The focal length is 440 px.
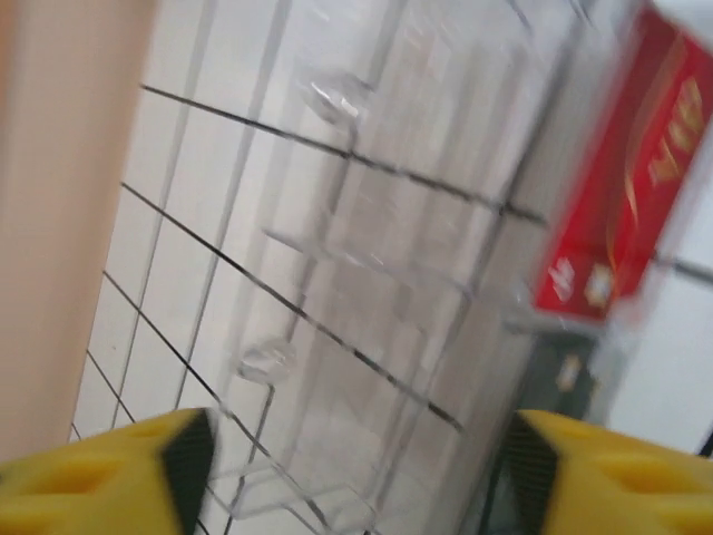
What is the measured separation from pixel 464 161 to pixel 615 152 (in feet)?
0.28

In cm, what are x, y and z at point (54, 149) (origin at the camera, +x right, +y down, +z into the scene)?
(-29.7, -11.9, 43.2)

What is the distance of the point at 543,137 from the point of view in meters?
0.18

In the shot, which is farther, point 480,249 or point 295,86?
point 295,86

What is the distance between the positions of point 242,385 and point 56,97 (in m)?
0.34

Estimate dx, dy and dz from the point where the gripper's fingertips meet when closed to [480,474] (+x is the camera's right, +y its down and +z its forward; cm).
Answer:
(3.9, 3.0, 4.5)

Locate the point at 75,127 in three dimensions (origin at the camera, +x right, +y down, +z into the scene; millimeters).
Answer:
(-278, -142, 435)

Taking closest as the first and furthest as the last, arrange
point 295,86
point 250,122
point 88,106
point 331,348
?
1. point 331,348
2. point 295,86
3. point 250,122
4. point 88,106

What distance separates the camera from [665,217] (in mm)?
141

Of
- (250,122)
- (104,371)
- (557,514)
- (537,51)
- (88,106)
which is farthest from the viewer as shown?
(104,371)

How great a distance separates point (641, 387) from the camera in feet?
0.52

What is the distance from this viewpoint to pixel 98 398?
1.566ft

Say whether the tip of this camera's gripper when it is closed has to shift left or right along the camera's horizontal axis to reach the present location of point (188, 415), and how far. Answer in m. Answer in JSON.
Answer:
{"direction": "left", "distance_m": 0.034}

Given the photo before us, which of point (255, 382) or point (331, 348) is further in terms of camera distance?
point (255, 382)

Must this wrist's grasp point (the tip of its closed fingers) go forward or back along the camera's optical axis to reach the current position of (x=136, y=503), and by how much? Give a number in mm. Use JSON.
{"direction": "back", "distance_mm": 29}

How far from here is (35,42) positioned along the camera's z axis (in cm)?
39.0

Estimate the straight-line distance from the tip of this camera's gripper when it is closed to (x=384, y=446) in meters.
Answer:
0.15

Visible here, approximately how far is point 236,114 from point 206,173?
55mm

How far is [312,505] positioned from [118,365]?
0.29 m

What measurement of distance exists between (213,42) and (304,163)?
162 millimetres

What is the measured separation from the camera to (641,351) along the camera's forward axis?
0.16 meters

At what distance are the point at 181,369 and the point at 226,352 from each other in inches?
2.71

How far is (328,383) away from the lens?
10.16 inches

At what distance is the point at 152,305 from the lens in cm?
40.4

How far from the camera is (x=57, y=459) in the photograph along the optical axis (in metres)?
0.07

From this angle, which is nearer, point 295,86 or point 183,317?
point 295,86

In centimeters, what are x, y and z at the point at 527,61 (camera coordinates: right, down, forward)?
(7.5, -9.0, 18.9)
